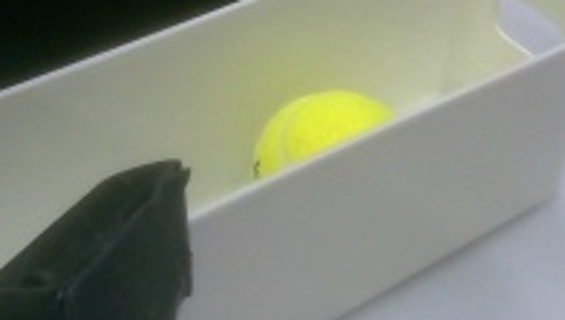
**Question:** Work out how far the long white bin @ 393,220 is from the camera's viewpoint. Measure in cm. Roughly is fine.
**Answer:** around 22 cm

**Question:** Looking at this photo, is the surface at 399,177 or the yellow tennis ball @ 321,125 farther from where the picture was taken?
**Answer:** the yellow tennis ball @ 321,125

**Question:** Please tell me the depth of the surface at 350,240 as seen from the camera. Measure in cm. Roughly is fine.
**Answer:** around 21 cm

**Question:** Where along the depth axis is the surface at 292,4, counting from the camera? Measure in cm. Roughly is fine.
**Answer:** around 25 cm

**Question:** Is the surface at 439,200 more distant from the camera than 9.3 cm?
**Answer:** yes

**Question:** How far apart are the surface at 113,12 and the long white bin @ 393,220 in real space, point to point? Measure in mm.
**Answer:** around 979 mm

